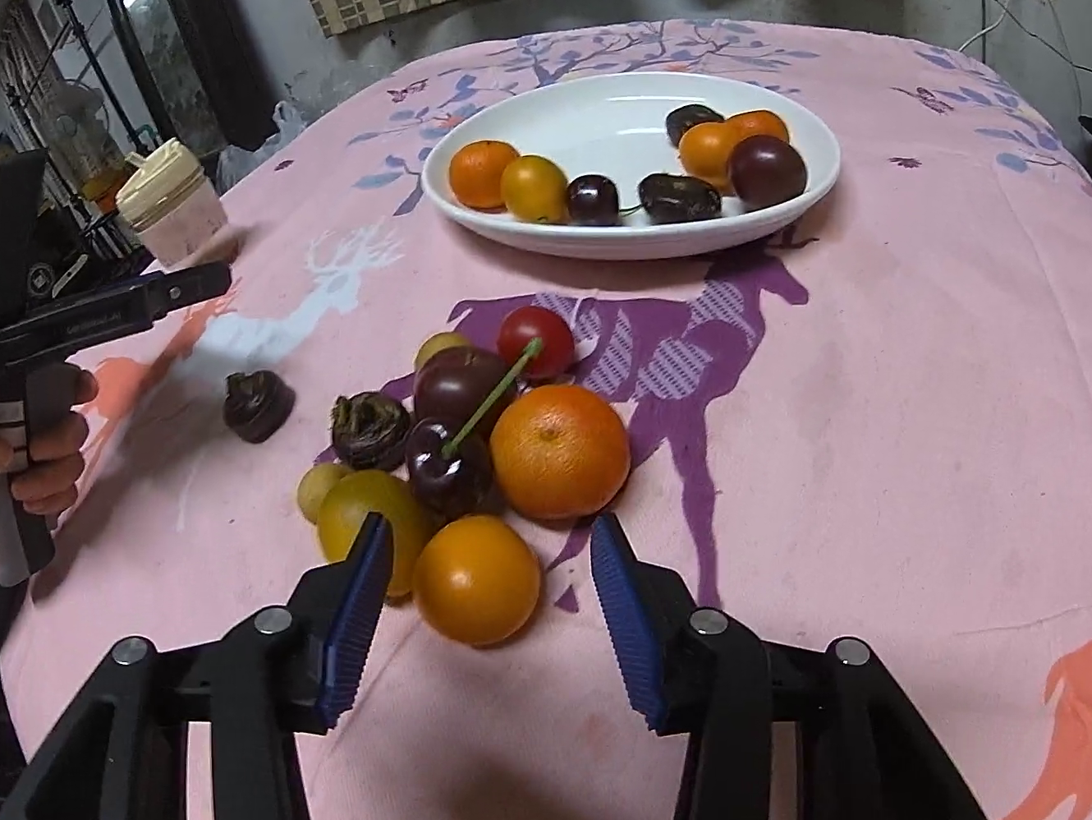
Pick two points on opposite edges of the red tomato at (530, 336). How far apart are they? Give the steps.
True span ≈ 3.0 cm
Endpoints: (506, 317), (568, 366)
Apparent span = √((568 − 506)² + (366 − 317)²) = 79 px
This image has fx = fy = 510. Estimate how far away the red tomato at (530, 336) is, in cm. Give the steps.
Depth = focal length × true span / apparent span = 510 × 3.0 / 79 = 19.4 cm
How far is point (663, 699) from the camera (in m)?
0.064
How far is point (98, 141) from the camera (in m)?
1.686
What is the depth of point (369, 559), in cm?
10.0
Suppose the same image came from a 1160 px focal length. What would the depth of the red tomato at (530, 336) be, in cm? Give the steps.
Depth = focal length × true span / apparent span = 1160 × 3.0 / 79 = 44.1 cm
